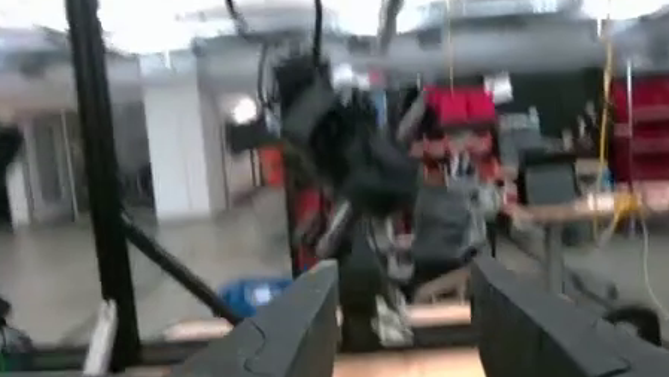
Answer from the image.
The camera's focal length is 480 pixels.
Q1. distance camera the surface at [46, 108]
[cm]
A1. 471.1 cm

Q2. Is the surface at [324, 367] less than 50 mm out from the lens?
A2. No

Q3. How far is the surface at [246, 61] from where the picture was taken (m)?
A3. 5.021 m

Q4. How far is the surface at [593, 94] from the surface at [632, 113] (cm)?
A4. 40.8 cm

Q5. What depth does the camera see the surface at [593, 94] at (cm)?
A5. 415.9 cm

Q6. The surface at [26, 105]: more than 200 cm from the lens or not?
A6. Yes

